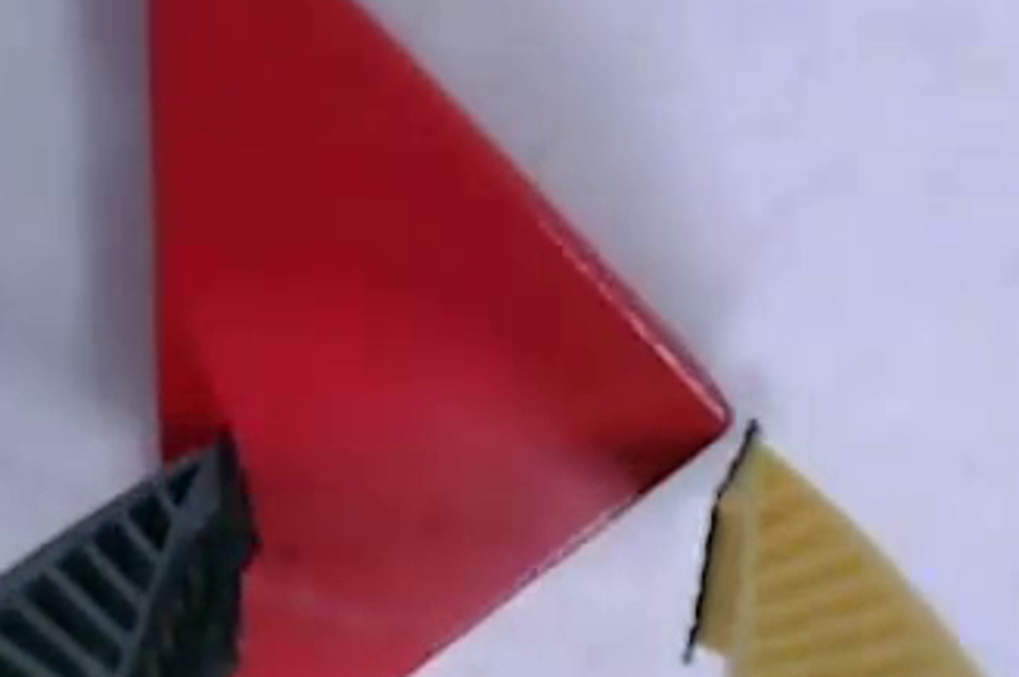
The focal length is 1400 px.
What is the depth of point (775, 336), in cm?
12.4
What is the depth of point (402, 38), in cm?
11.5
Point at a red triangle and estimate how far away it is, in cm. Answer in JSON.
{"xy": [433, 377], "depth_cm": 12.0}
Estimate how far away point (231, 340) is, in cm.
12.0
